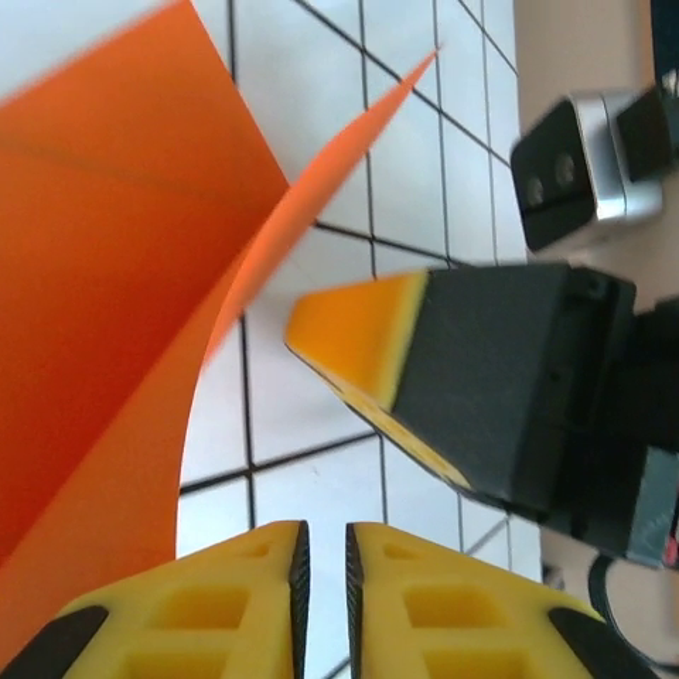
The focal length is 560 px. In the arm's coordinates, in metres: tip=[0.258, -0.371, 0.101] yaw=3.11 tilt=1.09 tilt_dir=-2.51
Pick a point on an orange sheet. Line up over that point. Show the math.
Orange sheet: pixel (65, 255)
Spot straight below the gripper: (52, 500)
Error right in the picture ≈ 0.003 m
Error up in the picture ≈ 0.064 m
Picture right, in the arm's axes = (cos(yaw), sin(yaw)) = (cos(3.11), sin(3.11)) = (-1.000, 0.032)
Picture up, in the arm's axes = (-sin(yaw), cos(yaw)) = (-0.032, -1.000)
Move = error right × picture right + error up × picture up = 0.003 × (-1.000, 0.032) + 0.064 × (-0.032, -1.000) = (-0.005, -0.064) m
Target = tip + move = (0.258, -0.371) + (-0.005, -0.064) = (0.253, -0.435) m
Distance to move = √((-0.005)² + (-0.064)²) = 0.064 m
Lined up to begin with (within 0.02 m)? 0.064 ≥ 0.02, so no
